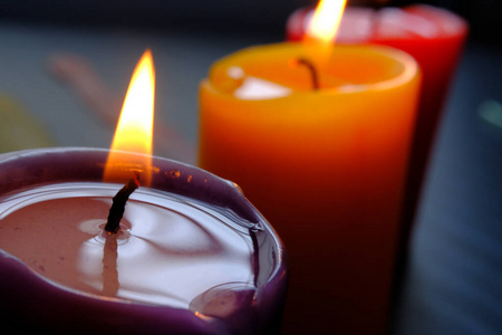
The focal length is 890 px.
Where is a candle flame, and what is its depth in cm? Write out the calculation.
Pixel: (134, 127)
Edges: (125, 181), (148, 49)
Size in the image = √((148 − 125)² + (181 − 49)²) = 134 px
Actual size ≈ 2.9 cm
Distance from the camera = focal length × actual size / size in the image = 890 × 2.9 / 134 = 19.3 cm
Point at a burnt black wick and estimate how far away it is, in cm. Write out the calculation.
Pixel: (121, 203)
Edges: (108, 231), (136, 172)
Size in the image = √((136 − 108)² + (231 − 172)²) = 65 px
Actual size ≈ 1.3 cm
Distance from the camera = focal length × actual size / size in the image = 890 × 1.3 / 65 = 17.8 cm
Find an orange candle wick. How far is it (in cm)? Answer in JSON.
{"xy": [310, 70], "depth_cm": 25.4}
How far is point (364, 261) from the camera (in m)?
0.235
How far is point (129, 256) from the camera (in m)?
0.169
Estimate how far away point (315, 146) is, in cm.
22.1
